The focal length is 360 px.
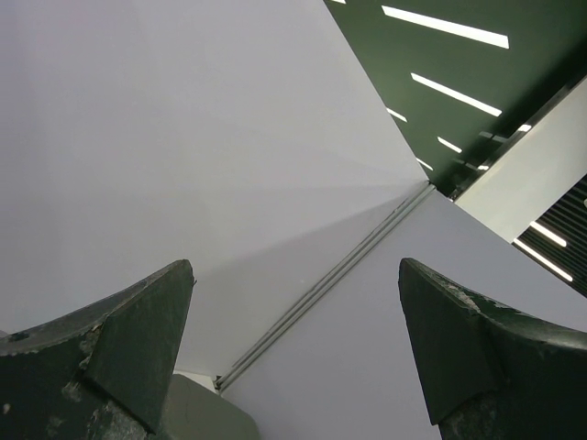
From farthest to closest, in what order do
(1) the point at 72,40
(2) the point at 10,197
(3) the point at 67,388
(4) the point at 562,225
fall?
(4) the point at 562,225
(2) the point at 10,197
(1) the point at 72,40
(3) the point at 67,388

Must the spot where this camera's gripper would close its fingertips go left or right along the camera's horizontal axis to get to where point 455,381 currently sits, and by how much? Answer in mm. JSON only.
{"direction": "right", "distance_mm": 45}

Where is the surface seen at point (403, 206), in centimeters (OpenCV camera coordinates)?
(31.9, -3.8, 110.2)

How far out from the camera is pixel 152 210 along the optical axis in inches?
28.92

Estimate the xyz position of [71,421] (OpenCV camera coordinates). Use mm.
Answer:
(-45, 40, 71)

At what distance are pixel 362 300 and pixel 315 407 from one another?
0.328 metres

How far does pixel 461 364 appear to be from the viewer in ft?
0.302

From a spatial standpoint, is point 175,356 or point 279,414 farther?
point 279,414

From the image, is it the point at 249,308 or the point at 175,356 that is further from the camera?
the point at 249,308

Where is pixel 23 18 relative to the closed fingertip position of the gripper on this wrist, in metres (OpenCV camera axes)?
(-0.370, -0.290, 0.330)

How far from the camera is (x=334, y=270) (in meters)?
1.131

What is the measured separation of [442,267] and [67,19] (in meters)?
0.952

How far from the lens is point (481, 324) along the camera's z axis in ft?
0.272

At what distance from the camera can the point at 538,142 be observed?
151.1 centimetres

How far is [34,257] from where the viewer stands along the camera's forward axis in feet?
2.217

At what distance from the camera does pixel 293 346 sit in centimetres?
112.7

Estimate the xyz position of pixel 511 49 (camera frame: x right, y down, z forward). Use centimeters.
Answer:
(83.3, -66.5, 138.9)

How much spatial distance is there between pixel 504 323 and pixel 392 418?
948 millimetres

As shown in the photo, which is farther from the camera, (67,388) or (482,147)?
(482,147)

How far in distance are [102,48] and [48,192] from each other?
0.883 feet

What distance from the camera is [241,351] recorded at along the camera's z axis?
3.869ft

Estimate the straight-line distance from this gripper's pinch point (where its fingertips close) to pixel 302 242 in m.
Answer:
0.853

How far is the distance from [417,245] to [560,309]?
368 millimetres

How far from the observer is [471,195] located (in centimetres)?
151.0

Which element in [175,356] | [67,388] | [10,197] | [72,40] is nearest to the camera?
[67,388]

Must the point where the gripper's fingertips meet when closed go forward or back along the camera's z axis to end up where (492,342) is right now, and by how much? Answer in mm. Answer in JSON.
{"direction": "back", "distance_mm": 71}

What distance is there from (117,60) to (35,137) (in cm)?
18.2
